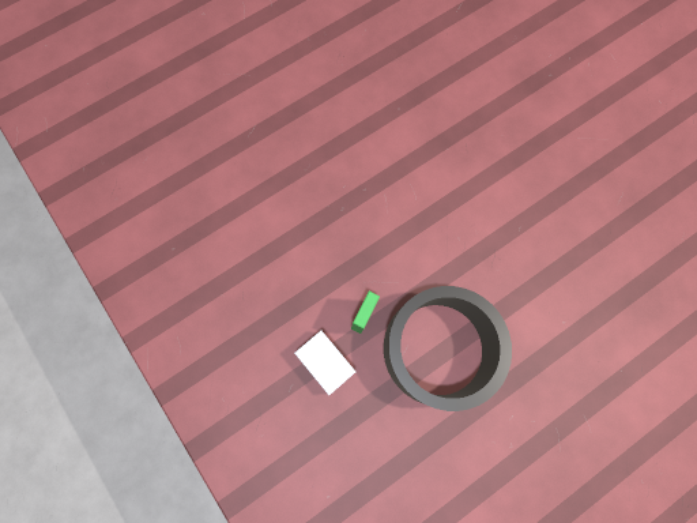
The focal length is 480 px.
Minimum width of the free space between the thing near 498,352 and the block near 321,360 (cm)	2.6
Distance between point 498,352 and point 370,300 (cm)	10.6
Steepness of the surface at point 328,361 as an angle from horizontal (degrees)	0
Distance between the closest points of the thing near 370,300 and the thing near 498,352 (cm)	1.8
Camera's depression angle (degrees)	77
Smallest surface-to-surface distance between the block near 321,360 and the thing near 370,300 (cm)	2.1
